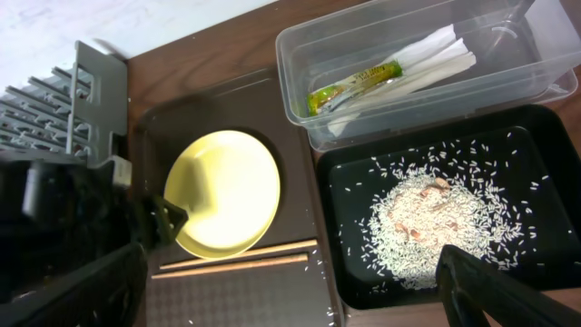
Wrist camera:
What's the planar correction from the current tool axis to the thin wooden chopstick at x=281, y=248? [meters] 0.009 left; 0.197 down
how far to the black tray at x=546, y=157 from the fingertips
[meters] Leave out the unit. 0.384
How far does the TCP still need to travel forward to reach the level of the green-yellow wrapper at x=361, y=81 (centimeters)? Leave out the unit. 33.3
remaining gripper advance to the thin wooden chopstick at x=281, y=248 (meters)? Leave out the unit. 0.238
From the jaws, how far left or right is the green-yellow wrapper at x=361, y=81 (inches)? 3.8 right
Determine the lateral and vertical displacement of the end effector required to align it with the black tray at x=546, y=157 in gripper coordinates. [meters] 0.295 right; 0.064 down
